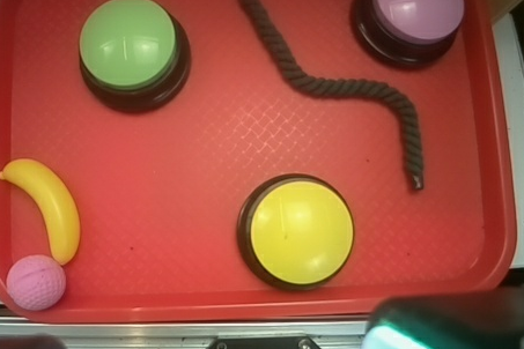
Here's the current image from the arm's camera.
What's smaller in real life, the pink ball or the pink button at 410,7?
pink ball
To reach the red tray at 222,287, does the pink ball need to go left or right, judging by the image?
right
Horizontal position check: is the green button at 132,50 right or left of the pink button at 410,7 in the image?
left
Where the yellow banana is the reference, is the yellow button at 299,232 right or left of it in the photo?
right
When the pink button at 410,7 is moved to the red tray at 222,287, is the motion up or down in the image?
down
